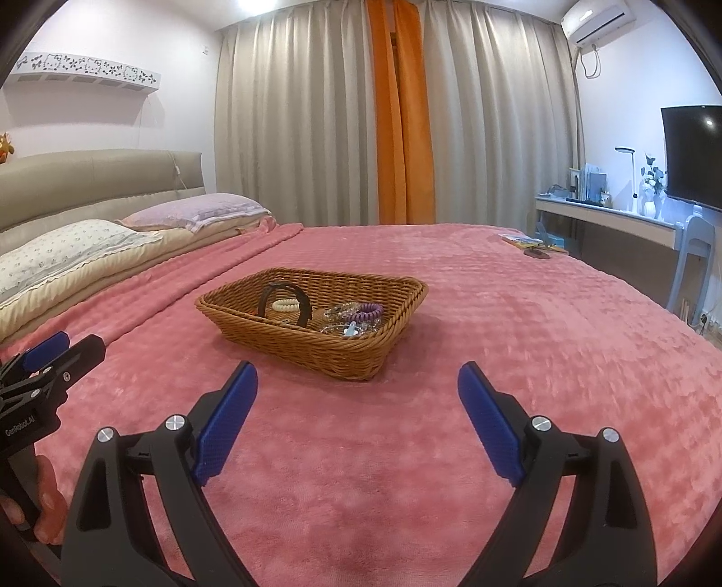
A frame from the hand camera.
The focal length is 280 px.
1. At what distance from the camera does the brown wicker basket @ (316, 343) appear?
24.5 centimetres
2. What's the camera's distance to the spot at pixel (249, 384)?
10.6 centimetres
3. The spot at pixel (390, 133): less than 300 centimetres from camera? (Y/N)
Y
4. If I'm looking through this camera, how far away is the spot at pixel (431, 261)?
69.4 centimetres
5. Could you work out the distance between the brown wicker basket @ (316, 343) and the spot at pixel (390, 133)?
200.5 centimetres
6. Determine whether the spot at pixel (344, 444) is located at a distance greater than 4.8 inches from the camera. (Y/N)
Y
